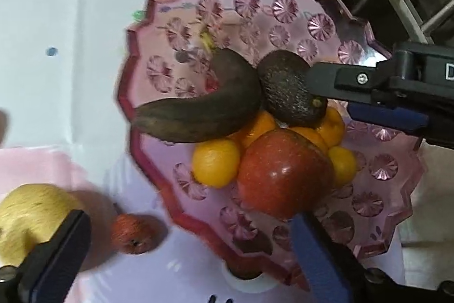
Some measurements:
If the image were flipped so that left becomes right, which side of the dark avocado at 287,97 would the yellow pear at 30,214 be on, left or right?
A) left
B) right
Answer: B)
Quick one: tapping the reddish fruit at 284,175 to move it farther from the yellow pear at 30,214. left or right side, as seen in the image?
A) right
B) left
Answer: B)
